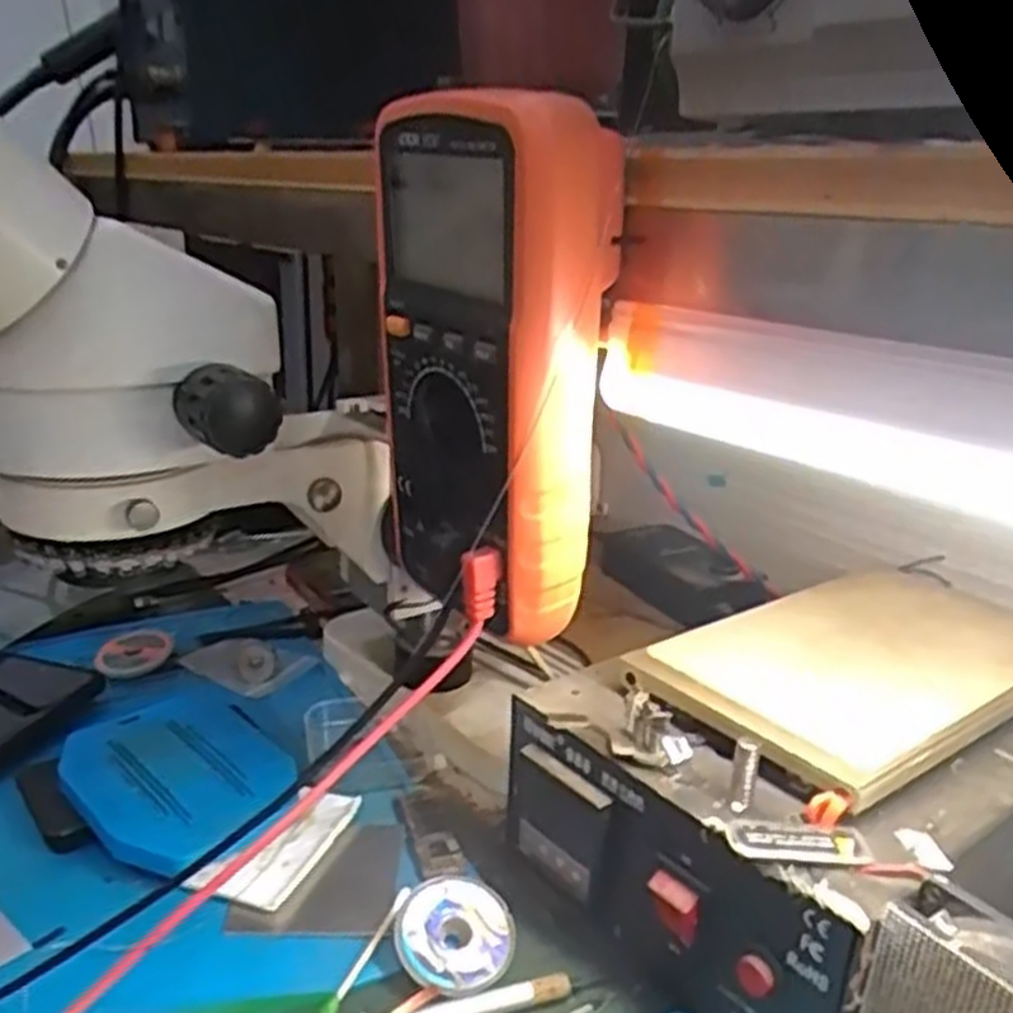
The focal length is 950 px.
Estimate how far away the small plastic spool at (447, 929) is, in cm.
37.5
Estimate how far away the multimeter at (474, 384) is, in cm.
33.0
